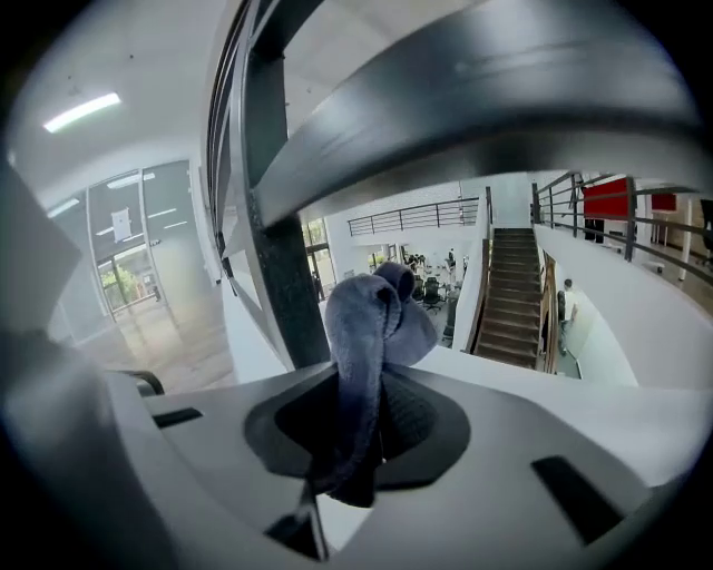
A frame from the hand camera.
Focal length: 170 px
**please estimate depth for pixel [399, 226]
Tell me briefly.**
About 6.72 meters from the camera.

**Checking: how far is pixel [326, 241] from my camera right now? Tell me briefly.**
Depth: 8.15 meters.

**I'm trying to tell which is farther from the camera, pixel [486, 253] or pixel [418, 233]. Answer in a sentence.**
Pixel [418, 233] is farther.

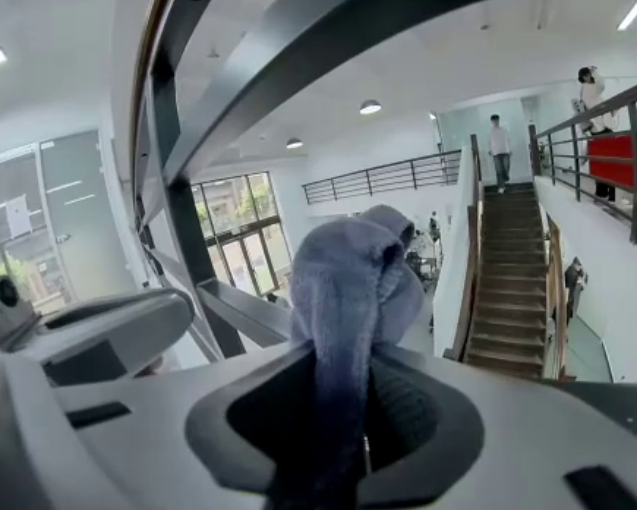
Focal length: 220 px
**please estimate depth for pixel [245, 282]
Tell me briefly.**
About 7.71 meters from the camera.

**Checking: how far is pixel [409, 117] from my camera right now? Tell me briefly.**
Depth: 5.23 meters.

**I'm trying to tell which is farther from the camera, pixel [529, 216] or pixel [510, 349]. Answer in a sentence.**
Pixel [529, 216] is farther.

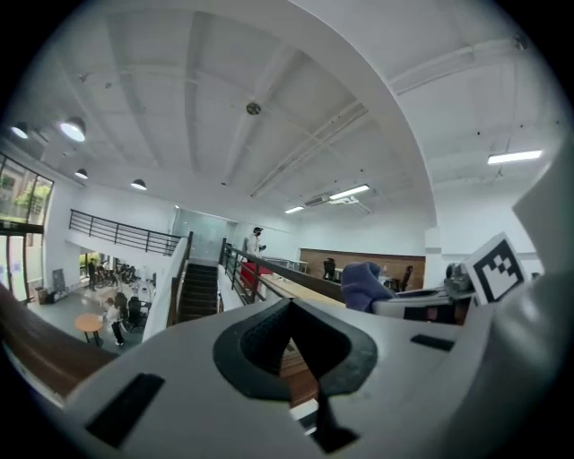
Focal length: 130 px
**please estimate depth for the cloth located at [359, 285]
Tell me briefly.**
About 0.19 meters from the camera.

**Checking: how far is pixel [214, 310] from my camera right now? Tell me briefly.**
Depth: 3.63 meters.

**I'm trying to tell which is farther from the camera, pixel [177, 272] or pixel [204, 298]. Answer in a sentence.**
Pixel [204, 298] is farther.

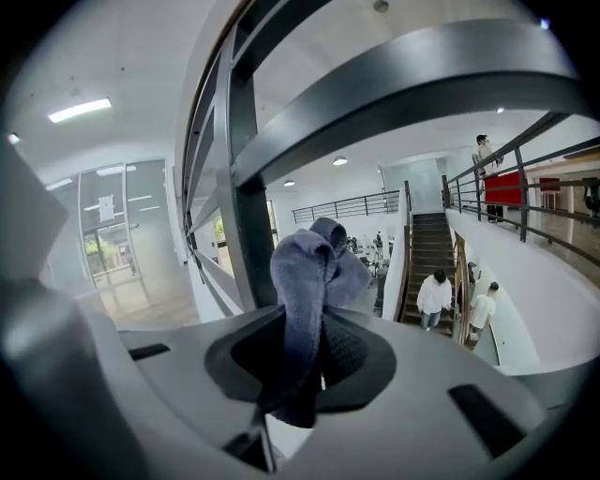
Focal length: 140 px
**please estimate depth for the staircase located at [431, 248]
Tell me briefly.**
About 3.24 meters from the camera.

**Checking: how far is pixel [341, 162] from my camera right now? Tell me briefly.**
Depth: 4.74 meters.

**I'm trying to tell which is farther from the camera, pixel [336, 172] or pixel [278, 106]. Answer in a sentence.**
Pixel [336, 172] is farther.

